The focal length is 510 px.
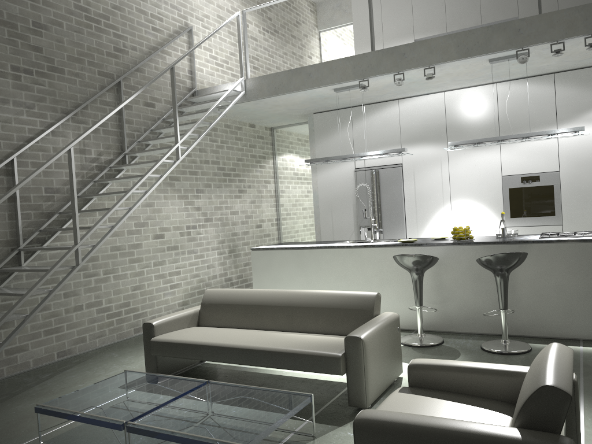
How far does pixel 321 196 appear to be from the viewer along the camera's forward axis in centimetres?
832

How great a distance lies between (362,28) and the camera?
10.1 metres

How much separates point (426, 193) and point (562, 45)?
2.66m

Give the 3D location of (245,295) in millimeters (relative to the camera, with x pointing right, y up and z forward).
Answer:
(-473, -684, 4795)

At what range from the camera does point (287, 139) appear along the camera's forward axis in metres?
9.31

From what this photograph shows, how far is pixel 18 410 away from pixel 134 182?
3.16 m

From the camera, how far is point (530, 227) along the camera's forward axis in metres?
6.84

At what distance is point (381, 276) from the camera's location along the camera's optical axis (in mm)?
5886

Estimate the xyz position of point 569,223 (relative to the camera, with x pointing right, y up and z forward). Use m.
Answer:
(3.53, -0.02, 6.61)

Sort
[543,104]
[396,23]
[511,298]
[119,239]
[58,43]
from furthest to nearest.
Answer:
[396,23], [543,104], [119,239], [58,43], [511,298]

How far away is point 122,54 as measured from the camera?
21.1 feet

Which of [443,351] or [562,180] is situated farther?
[562,180]

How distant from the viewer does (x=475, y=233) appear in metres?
7.18

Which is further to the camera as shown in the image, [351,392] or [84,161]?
[84,161]

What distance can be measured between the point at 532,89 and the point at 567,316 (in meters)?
3.22

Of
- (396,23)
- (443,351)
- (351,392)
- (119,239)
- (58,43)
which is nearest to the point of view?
(351,392)

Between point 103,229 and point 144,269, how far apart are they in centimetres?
81

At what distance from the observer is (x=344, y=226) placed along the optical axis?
814cm

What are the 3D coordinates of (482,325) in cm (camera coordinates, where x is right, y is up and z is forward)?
(195, -108, 537)

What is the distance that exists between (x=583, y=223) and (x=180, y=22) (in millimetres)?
6130

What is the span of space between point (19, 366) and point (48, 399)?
1079mm

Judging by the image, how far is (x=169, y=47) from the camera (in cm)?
717

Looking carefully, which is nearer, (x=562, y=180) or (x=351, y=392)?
(x=351, y=392)
